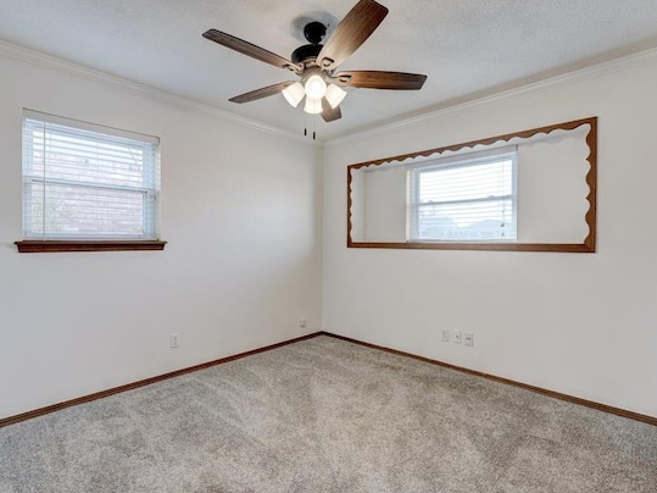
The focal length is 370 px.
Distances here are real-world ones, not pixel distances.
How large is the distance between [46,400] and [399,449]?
7.70 feet

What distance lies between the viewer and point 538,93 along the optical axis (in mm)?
2931

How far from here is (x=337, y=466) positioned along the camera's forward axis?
195 cm

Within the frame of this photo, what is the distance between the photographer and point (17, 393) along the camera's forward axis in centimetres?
234

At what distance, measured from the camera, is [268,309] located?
3967mm

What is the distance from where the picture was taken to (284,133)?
4.06 m

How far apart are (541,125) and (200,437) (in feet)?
10.7

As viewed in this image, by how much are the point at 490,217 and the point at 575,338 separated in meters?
1.15

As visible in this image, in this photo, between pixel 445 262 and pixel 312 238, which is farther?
pixel 312 238

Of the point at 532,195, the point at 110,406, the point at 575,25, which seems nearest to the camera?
the point at 575,25

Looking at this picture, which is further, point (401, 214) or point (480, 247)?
point (401, 214)

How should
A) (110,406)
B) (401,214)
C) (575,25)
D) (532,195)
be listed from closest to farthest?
(575,25), (110,406), (532,195), (401,214)

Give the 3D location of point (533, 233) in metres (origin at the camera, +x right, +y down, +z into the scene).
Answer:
(1.66, -0.10, 3.08)

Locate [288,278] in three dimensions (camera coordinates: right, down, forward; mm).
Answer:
(-460, 364, 4175)

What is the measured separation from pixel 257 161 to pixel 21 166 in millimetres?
1990

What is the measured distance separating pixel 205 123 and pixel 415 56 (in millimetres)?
1924

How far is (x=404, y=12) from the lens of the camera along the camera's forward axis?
1.98 metres

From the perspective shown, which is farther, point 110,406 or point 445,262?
point 445,262

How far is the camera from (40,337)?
2439mm

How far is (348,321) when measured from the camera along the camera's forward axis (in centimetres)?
434

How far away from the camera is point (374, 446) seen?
7.04 ft

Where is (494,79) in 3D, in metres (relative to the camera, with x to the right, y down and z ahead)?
(1.24, -1.25, 2.83)

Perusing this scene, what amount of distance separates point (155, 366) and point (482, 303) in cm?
283
